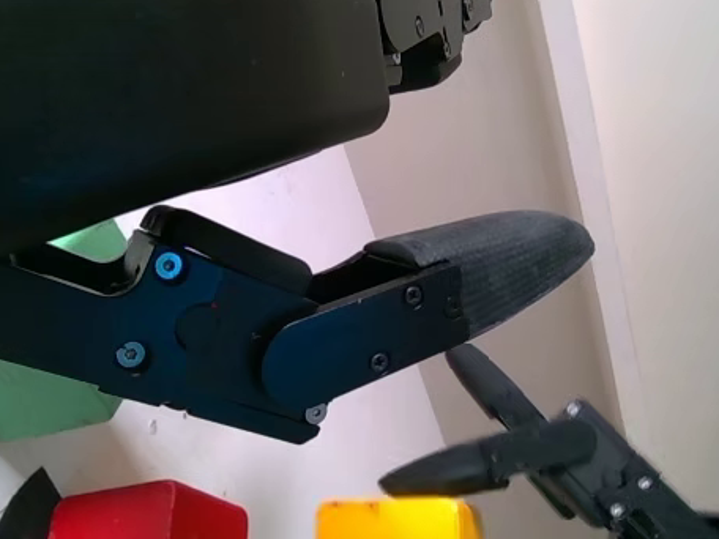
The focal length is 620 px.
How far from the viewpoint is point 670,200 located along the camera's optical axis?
2.465 ft

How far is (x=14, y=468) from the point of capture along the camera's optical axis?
185mm

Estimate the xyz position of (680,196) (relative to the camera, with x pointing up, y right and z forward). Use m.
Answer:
(0.088, 0.382, 0.748)

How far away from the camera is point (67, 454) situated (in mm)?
206

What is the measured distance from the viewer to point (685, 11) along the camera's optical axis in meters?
0.658

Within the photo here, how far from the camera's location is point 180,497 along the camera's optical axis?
0.189 meters

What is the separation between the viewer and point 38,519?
0.617 feet

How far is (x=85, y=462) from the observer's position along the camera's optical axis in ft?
0.701

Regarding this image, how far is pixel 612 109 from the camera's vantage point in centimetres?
70.5

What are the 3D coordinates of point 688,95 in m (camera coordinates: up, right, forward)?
(0.193, 0.364, 0.694)

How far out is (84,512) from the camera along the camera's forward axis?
0.623 ft
